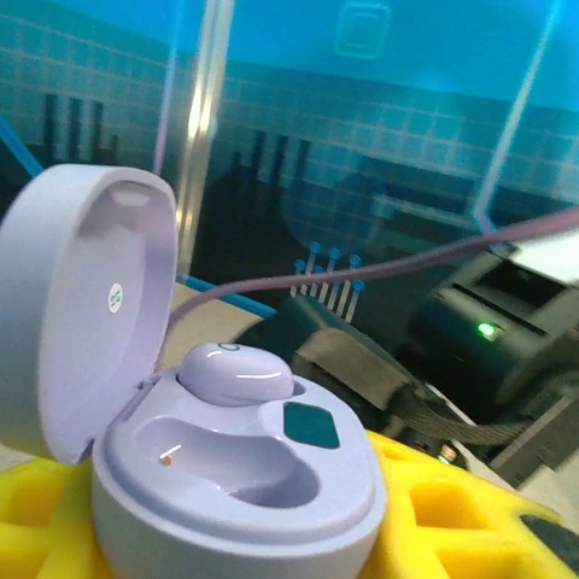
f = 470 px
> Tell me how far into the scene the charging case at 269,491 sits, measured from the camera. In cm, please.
about 6.2 centimetres
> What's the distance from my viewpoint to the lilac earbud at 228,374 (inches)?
about 3.1 inches
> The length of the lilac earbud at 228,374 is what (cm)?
about 2.0 centimetres
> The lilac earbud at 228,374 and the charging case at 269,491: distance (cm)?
about 2.1 centimetres
